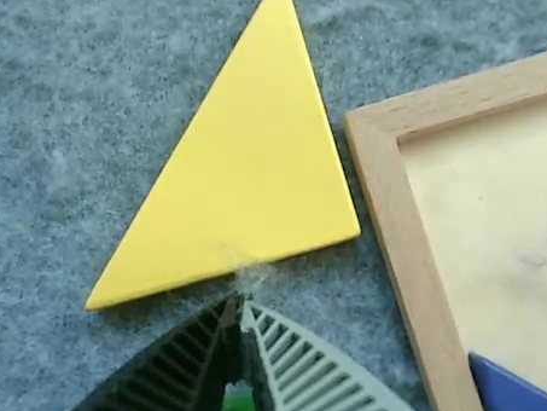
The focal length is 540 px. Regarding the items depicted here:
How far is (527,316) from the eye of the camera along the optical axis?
5.11 inches

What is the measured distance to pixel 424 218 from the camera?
0.133 meters

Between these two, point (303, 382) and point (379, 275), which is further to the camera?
point (379, 275)

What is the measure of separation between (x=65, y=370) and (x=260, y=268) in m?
0.054

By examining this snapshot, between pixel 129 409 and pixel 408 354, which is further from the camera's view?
pixel 408 354

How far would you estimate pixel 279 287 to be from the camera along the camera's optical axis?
0.441 ft

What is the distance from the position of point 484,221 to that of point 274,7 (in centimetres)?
7.3

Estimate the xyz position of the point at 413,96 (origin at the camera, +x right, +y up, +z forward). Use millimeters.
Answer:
(33, 26, 132)

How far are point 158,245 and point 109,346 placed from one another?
29 millimetres

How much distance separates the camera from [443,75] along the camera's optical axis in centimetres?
14.0

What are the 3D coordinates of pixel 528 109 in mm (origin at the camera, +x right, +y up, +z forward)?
(62, 23, 136)

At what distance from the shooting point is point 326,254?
13.5cm

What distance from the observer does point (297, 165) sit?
130 mm

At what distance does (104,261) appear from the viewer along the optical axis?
13.6 centimetres

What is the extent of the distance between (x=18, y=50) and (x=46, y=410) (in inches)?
3.65

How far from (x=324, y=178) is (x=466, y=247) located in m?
0.038

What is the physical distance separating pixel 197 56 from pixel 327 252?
61 millimetres

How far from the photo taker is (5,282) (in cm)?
13.6

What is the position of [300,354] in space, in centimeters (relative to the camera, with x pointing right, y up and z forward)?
(0.5, -2.8, 10.3)

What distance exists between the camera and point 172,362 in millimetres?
102

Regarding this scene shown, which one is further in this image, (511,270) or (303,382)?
(511,270)
